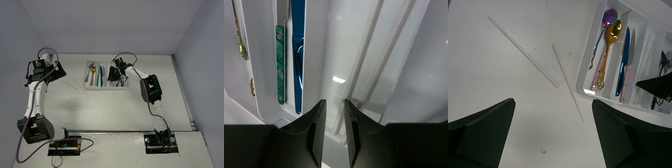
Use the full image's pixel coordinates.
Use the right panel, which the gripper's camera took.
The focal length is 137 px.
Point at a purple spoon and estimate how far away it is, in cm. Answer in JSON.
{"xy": [605, 21], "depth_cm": 37.4}
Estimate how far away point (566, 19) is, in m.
0.36
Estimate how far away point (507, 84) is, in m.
0.32
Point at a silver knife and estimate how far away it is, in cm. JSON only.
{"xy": [630, 66], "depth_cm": 42.6}
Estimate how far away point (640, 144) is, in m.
0.06
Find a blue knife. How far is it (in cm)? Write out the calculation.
Position in the image: (623, 59)
Opposite edges: (618, 96), (629, 31)
Apparent span = √((629 − 618)² + (96 − 31)²) = 66 px
True span ≈ 20.1 cm
Depth = focal length × true span ÷ apparent span = 137 × 20.1 ÷ 66 = 41.7 cm
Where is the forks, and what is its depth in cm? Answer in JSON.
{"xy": [662, 63], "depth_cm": 45.3}
